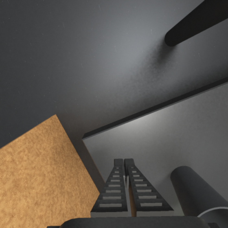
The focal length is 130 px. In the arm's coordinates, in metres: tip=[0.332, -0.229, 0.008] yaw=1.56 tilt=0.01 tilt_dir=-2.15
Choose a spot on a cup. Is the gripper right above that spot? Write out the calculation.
Cup: pixel (199, 197)
Going straight down, the gripper lands at: (119, 127)
Error right in the image: about 0.109 m
Error up in the image: about -0.078 m
Image right, in the arm's axes = (cos(yaw), sin(yaw)) = (cos(1.56), sin(1.56)) = (0.011, 1.000)
Image up, in the arm's axes = (-sin(yaw), cos(yaw)) = (-1.000, 0.011)
Move = error right * image right + error up * image up = 0.109 * (0.011, 1.000) + (-0.078) * (-1.000, 0.011) = (0.079, 0.108) m
New position = tip + move = (0.332, -0.229) + (0.079, 0.108) = (0.411, -0.121) m
Distance to move = sqrt(0.079^2 + 0.108^2) = 0.134 m
Lined up (within 0.02 m)? 0.134 >= 0.02, so no
